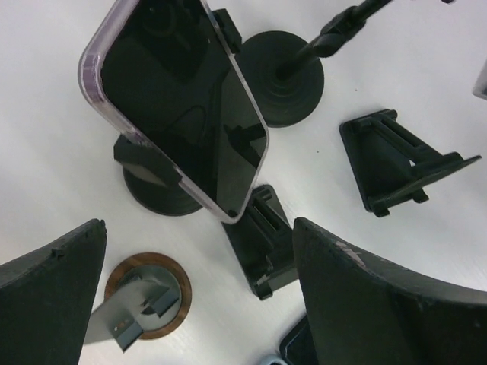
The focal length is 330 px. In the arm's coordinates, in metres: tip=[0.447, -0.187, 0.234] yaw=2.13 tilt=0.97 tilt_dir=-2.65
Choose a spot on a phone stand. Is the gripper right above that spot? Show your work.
Phone stand: pixel (151, 176)
Going straight down, the gripper lands at: (182, 216)
Error right in the image ≈ -0.021 m
Error up in the image ≈ 0.023 m
Image right, in the arm's axes = (cos(yaw), sin(yaw)) = (cos(2.13), sin(2.13)) = (-0.531, 0.848)
Image up, in the arm's axes = (-sin(yaw), cos(yaw)) = (-0.848, -0.531)
Move = error right · image right + error up · image up = -0.021 · (-0.531, 0.848) + 0.023 · (-0.848, -0.531) = (-0.008, -0.030) m
Goal = tip + move = (0.447, -0.187) + (-0.008, -0.030) = (0.439, -0.217) m
Length of the move = √((-0.008)² + (-0.030)²) = 0.031 m
Lined up (within 0.02 m)? 0.031 ≥ 0.02, so no
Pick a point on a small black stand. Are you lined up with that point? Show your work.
Small black stand: pixel (383, 147)
Going straight down, the gripper lands at: (182, 216)
Error right in the image ≈ 0.235 m
Error up in the image ≈ 0.078 m
Image right, in the arm's axes = (cos(yaw), sin(yaw)) = (cos(2.13), sin(2.13)) = (-0.531, 0.848)
Image up, in the arm's axes = (-sin(yaw), cos(yaw)) = (-0.848, -0.531)
Move = error right · image right + error up · image up = 0.235 · (-0.531, 0.848) + 0.078 · (-0.848, -0.531) = (-0.191, 0.158) m
Goal = tip + move = (0.447, -0.187) + (-0.191, 0.158) = (0.256, -0.029) m
Length of the move = √((-0.191)² + 0.158²) = 0.248 m
Lined up (within 0.02 m)? 0.248 ≥ 0.02, so no
